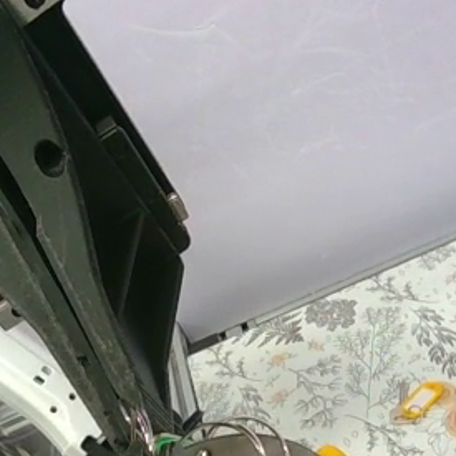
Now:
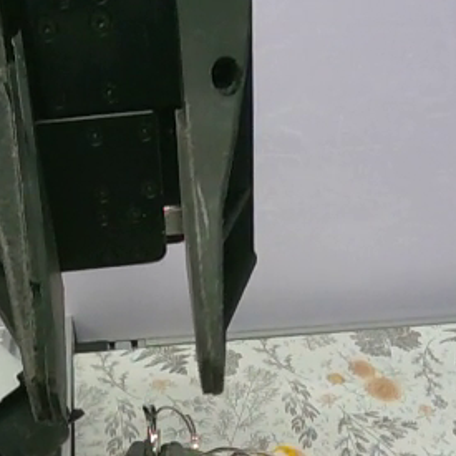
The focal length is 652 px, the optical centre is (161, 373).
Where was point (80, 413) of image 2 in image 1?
[200, 415]
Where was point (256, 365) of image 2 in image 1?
[374, 306]
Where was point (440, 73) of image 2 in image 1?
out of view
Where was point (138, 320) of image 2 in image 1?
[241, 302]
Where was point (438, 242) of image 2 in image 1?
out of view
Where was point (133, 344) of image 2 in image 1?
[243, 327]
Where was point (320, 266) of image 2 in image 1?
[413, 176]
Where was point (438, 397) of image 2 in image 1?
out of view
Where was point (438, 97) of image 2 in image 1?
out of view
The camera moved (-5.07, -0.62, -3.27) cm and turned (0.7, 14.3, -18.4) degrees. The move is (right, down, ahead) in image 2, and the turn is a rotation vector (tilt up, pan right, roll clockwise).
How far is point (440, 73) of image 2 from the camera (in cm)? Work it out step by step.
Match in image 1: out of view, so can't triangulate
Estimated depth ≈ 70.3 cm
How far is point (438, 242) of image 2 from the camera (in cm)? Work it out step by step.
Match in image 1: out of view, so can't triangulate
Estimated depth ≈ 84.6 cm
